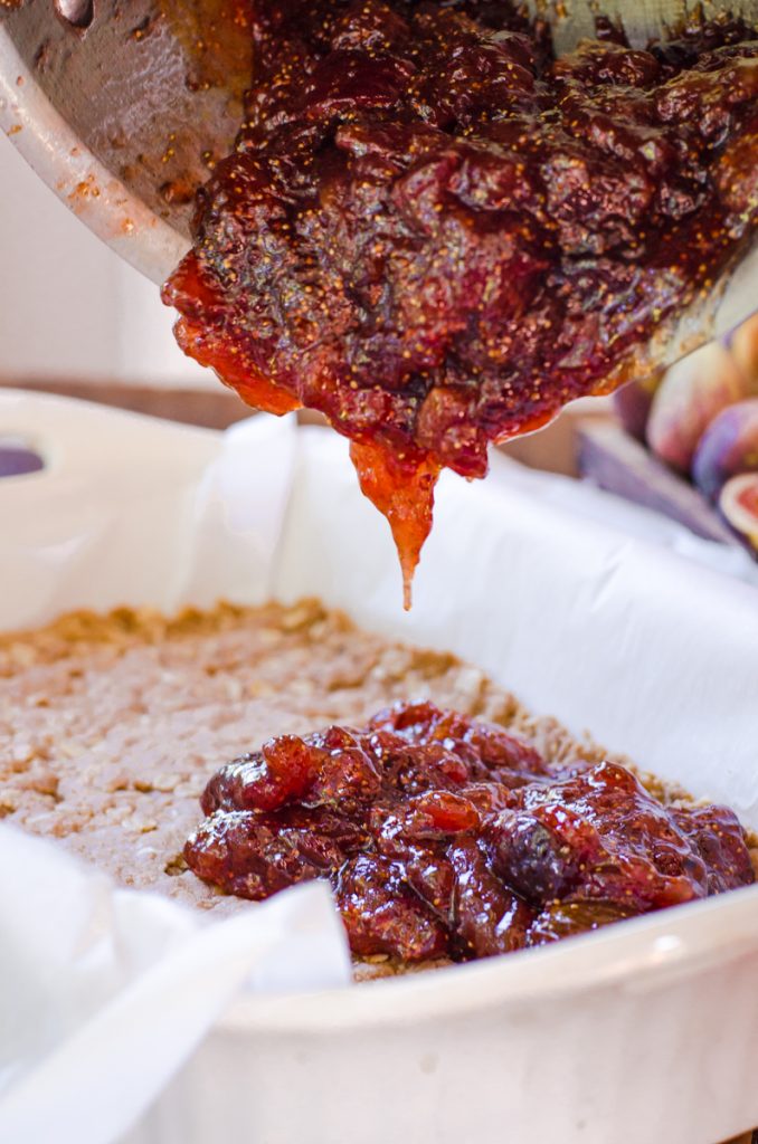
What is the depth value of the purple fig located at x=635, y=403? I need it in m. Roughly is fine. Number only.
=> 0.83
